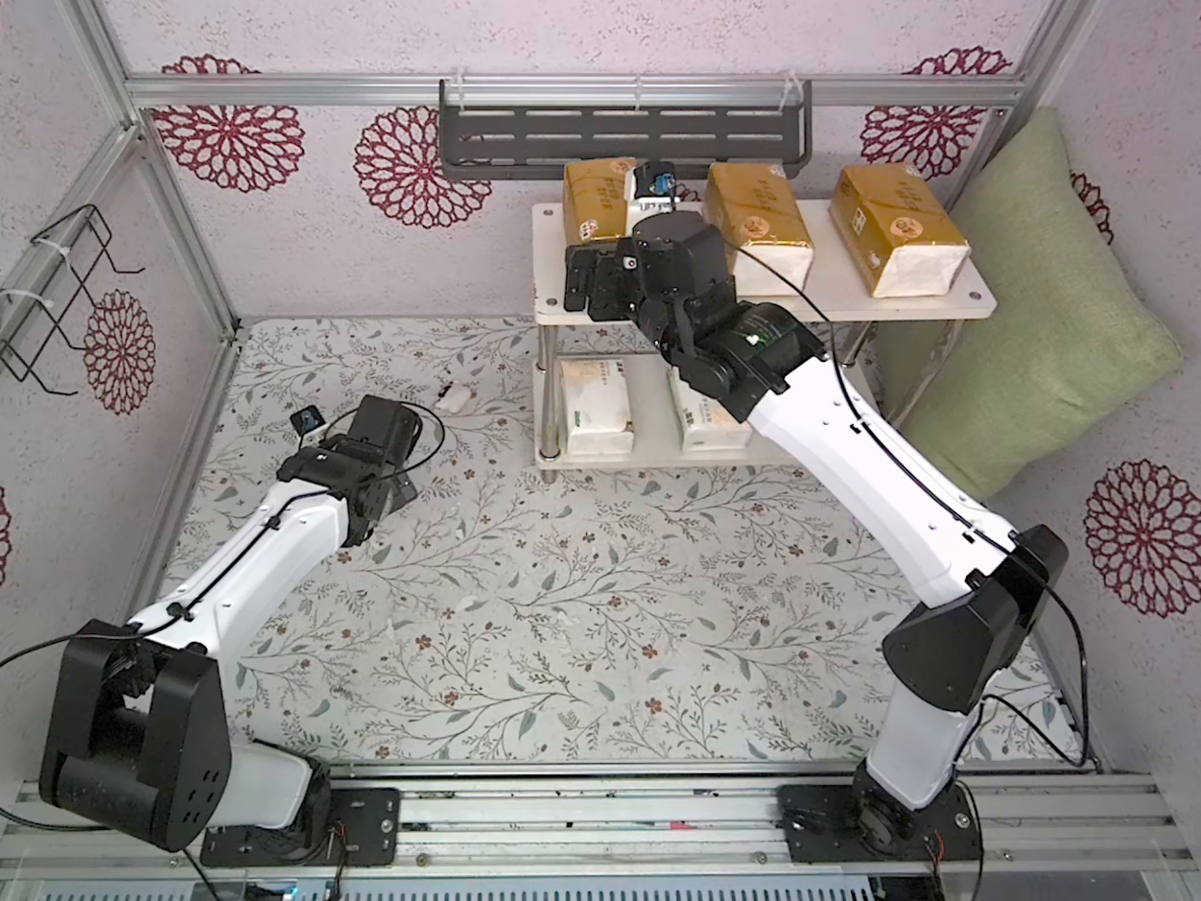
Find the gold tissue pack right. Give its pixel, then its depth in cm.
(903, 241), 72.1 cm
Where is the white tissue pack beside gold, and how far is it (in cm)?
(596, 402), 97.4 cm
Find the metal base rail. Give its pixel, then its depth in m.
(675, 832), 0.765 m
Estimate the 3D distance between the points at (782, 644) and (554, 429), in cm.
39.0
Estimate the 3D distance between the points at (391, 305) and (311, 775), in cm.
78.6
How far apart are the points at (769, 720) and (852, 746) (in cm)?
9.2
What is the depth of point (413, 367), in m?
1.180
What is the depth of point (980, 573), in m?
0.451
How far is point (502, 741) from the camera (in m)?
0.813
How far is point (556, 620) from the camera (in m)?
0.903
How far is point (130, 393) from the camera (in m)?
1.002
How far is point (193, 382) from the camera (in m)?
1.183
